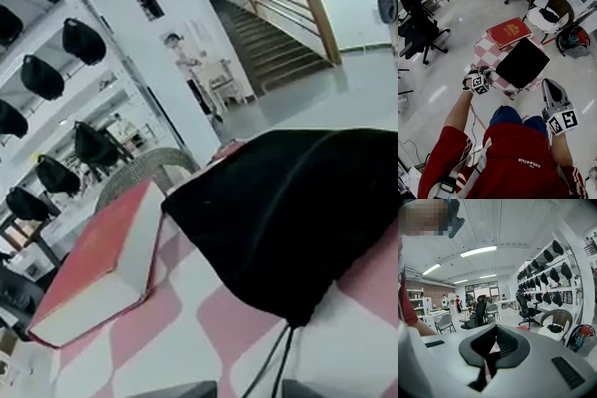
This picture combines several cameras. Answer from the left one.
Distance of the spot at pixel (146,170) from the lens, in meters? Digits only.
1.225

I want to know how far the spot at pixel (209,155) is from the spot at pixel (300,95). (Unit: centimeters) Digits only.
133.6

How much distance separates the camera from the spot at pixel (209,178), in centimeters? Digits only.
38.2

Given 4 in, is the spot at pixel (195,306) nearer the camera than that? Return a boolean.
false

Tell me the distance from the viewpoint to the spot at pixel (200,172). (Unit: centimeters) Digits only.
46.2

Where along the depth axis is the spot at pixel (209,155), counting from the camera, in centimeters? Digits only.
177.8

